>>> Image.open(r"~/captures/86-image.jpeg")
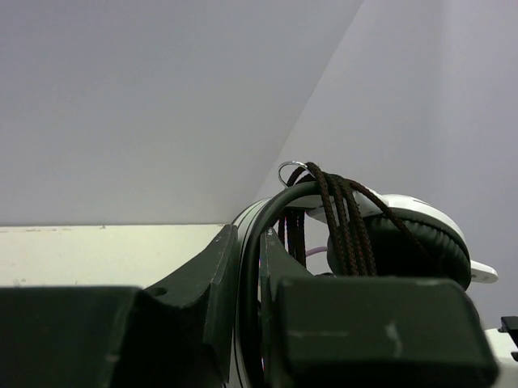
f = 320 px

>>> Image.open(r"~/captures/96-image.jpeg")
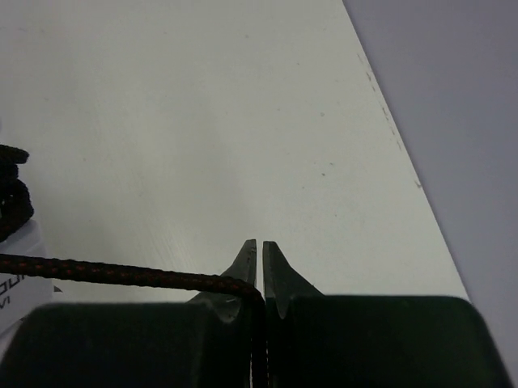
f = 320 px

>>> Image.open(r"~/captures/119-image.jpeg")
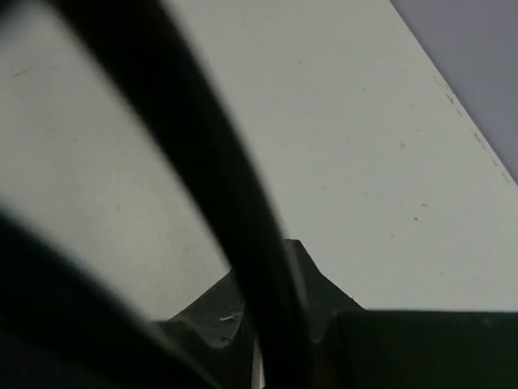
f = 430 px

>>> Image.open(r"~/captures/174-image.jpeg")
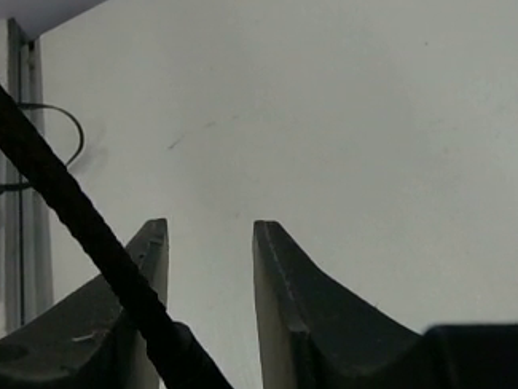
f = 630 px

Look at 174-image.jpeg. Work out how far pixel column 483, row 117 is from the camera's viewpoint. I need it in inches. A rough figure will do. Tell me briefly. It's 16 in away.
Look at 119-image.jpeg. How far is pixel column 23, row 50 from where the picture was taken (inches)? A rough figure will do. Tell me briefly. I'd say 18 in.
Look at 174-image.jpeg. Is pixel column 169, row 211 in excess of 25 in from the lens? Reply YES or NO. NO
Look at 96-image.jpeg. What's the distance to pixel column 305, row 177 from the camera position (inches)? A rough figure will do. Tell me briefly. 20 in or so.
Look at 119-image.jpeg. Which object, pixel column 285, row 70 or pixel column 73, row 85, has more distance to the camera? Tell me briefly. Pixel column 285, row 70 is deeper.
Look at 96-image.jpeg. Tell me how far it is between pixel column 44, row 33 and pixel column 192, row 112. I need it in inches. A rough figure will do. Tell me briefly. Best guess: 8 in.
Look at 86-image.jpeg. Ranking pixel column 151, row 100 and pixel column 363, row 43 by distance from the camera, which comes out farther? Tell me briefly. I'd go with pixel column 363, row 43.
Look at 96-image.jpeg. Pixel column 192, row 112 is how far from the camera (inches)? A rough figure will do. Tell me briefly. Roughly 18 in from the viewpoint.
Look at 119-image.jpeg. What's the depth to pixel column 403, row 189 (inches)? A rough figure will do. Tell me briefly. 21 in or so.
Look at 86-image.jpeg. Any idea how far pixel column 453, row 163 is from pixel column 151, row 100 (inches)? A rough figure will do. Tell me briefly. Just about 27 in.
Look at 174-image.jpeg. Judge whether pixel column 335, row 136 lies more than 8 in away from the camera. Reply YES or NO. YES
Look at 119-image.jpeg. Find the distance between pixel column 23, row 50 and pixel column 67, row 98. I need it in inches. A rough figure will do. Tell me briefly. They're about 3 in apart.
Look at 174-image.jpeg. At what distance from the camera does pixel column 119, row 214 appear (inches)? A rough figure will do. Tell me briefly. I'd estimate 18 in.
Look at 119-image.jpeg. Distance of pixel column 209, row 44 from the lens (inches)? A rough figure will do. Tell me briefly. It's about 21 in away.
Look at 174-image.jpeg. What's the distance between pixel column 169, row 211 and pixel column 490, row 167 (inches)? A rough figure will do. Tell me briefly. The distance is about 9 in.
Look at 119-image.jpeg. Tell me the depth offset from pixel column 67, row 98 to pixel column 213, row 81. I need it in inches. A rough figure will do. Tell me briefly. Just about 3 in.
